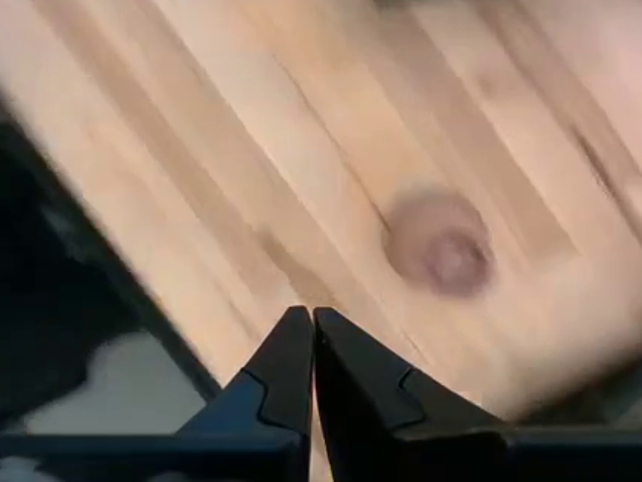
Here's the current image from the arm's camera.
Relative to the camera, the point at (175, 222) sits at a depth of 0.38m.
The point at (609, 126) sits 0.34m from the camera.
Seen from the camera, the point at (221, 266) lies at a depth of 0.38m.
Seen from the camera, the point at (580, 293) lies at a depth of 0.35m.
The distance between the lens and the point at (411, 142) is 0.35m.
Taking depth into account, the point at (411, 142) and the point at (580, 293) are 0.16m apart.
